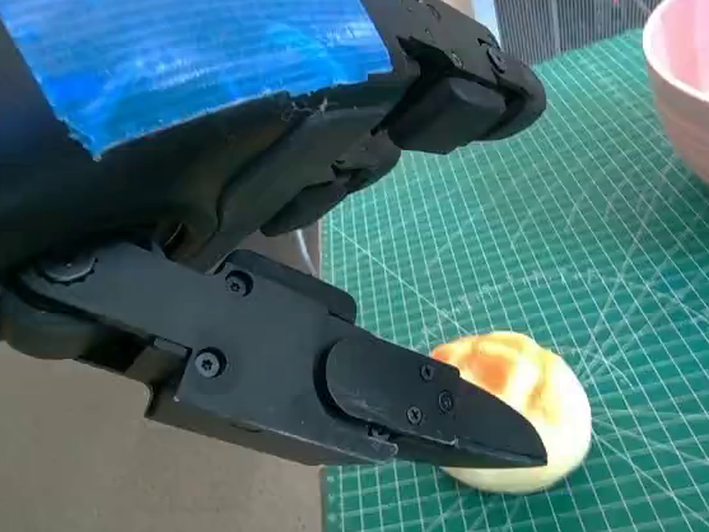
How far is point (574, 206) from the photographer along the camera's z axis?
1.092ft

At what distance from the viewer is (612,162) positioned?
35.0 centimetres

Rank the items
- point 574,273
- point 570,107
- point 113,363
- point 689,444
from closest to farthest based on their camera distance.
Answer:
point 113,363
point 689,444
point 574,273
point 570,107

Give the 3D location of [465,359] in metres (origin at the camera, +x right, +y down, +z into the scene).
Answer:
(0.051, 0.043, 0.229)

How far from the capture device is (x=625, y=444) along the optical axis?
8.73 inches

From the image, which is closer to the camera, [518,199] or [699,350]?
[699,350]

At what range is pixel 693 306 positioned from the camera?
25.6 cm

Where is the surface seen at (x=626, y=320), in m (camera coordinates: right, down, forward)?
(0.147, 0.029, 0.264)

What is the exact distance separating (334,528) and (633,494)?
5.39 inches

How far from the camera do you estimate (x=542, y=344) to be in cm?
27.1

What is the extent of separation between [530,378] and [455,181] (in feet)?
0.697

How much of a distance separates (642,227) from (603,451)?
0.488 ft

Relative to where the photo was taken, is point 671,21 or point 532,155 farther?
point 532,155

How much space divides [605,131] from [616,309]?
0.170m

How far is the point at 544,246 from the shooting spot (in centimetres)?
31.9

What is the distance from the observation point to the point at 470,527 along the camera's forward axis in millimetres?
220

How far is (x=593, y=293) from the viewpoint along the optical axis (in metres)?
0.282
